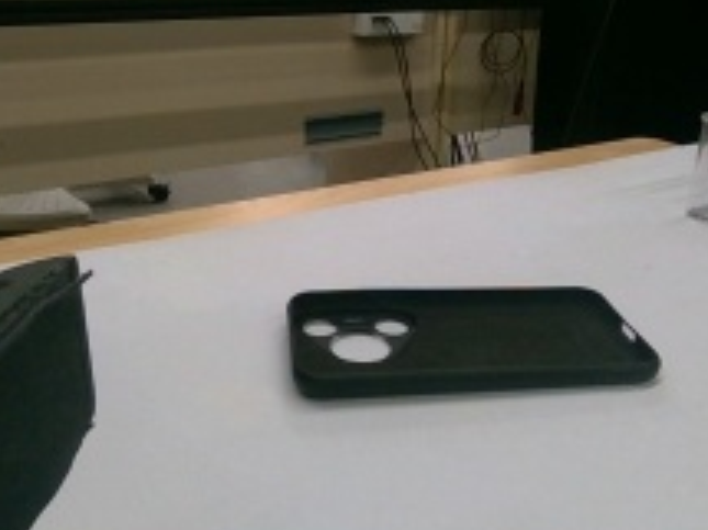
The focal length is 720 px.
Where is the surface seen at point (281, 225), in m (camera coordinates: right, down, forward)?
(-0.049, -0.027, 0.484)

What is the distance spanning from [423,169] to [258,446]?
163.5 cm

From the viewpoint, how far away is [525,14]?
5.975ft

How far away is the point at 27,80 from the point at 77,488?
4.177 feet

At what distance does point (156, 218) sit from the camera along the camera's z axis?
0.54 meters

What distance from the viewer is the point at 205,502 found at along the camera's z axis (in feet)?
0.82

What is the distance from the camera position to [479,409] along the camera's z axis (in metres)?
0.30

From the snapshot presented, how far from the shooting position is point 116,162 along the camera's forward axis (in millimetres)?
1485

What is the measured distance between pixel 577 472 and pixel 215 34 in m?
1.37

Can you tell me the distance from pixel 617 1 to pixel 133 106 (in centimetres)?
104.2

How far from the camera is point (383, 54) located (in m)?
1.67

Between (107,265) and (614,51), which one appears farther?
(614,51)

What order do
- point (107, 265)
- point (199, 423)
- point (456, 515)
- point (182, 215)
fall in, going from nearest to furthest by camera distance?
point (456, 515) < point (199, 423) < point (107, 265) < point (182, 215)

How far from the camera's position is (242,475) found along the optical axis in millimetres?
262

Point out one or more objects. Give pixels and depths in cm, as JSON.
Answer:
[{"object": "black phone case", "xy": [469, 337], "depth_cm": 35.2}]

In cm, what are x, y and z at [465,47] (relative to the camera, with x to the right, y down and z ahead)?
(28.3, -54.8, 178.2)

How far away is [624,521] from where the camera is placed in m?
0.24

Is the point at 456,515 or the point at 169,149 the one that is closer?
the point at 456,515
